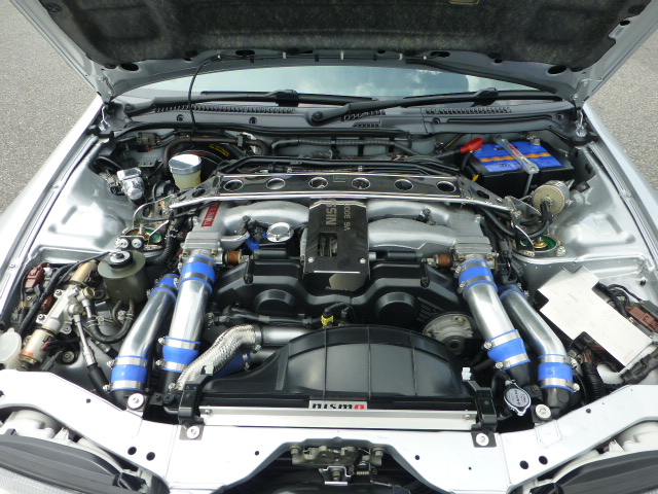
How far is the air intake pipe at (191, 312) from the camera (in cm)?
97.0
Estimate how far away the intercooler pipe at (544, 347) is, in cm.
99.3
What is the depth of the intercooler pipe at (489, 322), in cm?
97.0
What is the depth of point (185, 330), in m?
0.93
